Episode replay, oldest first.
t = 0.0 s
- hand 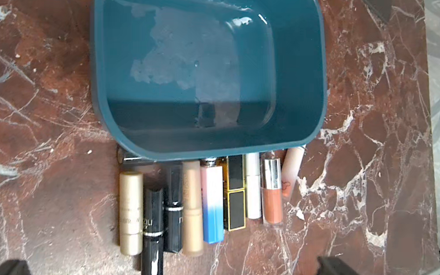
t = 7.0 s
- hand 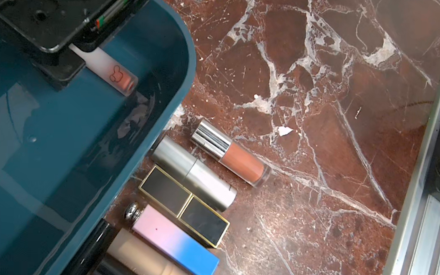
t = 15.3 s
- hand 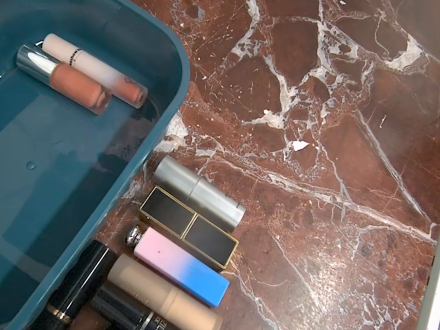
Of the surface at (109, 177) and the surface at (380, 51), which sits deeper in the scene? Farther: the surface at (380, 51)
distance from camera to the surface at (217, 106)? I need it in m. 0.318 m or so.
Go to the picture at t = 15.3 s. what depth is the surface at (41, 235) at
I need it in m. Maybe 0.237 m.
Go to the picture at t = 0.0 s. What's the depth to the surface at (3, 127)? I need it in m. It's about 0.201 m away.
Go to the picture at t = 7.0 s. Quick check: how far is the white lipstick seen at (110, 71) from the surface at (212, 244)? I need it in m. Straight line: 0.159 m.
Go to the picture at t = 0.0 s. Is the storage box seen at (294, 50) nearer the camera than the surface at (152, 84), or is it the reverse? The surface at (152, 84) is closer.
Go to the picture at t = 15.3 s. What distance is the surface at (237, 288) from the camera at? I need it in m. Estimated at 0.255 m.
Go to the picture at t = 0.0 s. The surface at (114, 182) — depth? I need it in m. Close to 0.258 m.
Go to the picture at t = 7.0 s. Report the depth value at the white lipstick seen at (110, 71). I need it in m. Looks like 0.236 m.
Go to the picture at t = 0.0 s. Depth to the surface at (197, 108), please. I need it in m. Its depth is about 0.308 m.
